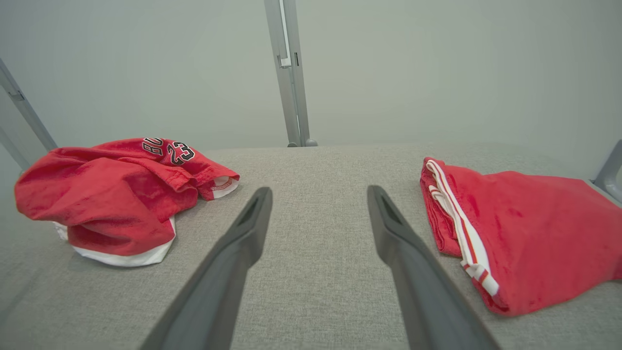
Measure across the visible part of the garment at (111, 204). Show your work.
True span ≈ 14.5 cm
Edges: (78, 252), (158, 138)
Span in pixels = √((158 - 78)² + (252 - 138)²) = 139 px
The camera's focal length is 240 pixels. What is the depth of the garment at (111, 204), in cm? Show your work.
Depth = focal length × true span / span in pixels = 240 × 14.5 / 139 = 25.0 cm
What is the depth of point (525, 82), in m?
0.59
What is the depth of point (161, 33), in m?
0.64
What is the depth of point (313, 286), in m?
0.21
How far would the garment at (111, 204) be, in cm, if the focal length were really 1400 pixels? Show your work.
Depth = focal length × true span / span in pixels = 1400 × 14.5 / 139 = 146.0 cm
